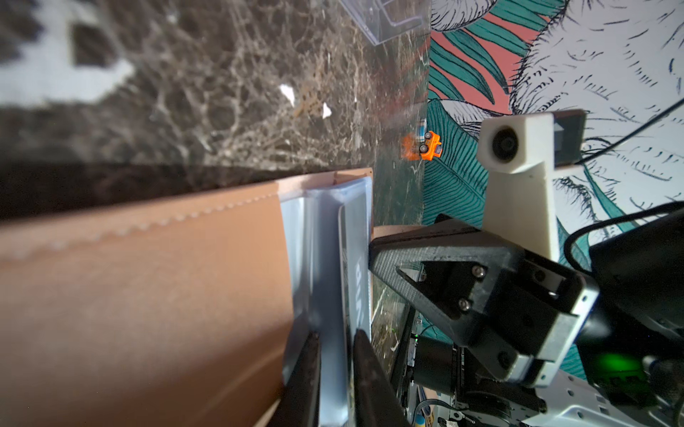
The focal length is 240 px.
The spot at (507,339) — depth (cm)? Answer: 13.7
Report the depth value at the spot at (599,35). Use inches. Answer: 17.4
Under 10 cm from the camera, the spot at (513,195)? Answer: No
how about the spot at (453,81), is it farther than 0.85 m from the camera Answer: No
